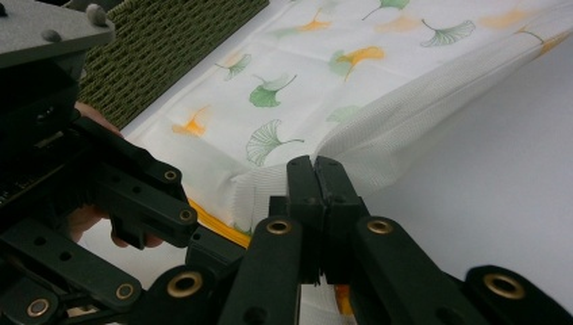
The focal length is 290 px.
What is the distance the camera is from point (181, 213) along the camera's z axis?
134 mm

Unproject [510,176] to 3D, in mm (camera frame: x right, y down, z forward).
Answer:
(151, 10, 196)

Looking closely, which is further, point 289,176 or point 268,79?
point 268,79

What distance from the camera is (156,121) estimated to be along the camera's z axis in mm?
396

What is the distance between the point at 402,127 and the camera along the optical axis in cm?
15.6

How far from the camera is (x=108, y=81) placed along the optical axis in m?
0.378

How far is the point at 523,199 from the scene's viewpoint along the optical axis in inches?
7.26

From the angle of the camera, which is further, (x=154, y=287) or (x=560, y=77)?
(x=560, y=77)

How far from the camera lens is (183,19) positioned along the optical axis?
1.379 feet

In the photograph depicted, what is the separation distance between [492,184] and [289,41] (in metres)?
0.305

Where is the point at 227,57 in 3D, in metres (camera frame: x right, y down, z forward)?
(-0.086, -0.154, 0.433)

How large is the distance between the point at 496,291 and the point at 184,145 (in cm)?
32.7

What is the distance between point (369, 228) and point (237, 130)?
0.884ft

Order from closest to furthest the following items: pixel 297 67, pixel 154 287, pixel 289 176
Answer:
pixel 154 287 → pixel 289 176 → pixel 297 67

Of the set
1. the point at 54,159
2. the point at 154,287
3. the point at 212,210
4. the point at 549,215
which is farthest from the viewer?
the point at 212,210

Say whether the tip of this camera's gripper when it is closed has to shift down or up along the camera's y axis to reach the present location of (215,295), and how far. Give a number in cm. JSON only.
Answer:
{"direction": "down", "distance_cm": 1.9}

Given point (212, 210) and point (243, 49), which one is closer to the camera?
point (212, 210)

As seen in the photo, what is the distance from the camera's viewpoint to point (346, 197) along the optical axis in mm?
81

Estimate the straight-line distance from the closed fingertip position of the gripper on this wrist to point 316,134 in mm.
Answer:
172

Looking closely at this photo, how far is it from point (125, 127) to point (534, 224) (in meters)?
0.455

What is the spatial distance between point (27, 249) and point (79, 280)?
0.78 inches

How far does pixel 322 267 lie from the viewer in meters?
0.083

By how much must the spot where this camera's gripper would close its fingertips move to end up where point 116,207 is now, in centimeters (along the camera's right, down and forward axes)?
(-8.7, 1.5, 2.2)

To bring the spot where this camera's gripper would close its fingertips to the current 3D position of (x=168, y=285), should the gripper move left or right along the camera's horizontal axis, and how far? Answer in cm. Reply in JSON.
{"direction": "left", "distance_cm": 3.1}

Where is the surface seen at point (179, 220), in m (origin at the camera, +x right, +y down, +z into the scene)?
(-0.047, 0.026, 0.130)

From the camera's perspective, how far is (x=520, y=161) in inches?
7.88

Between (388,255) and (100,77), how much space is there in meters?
0.421
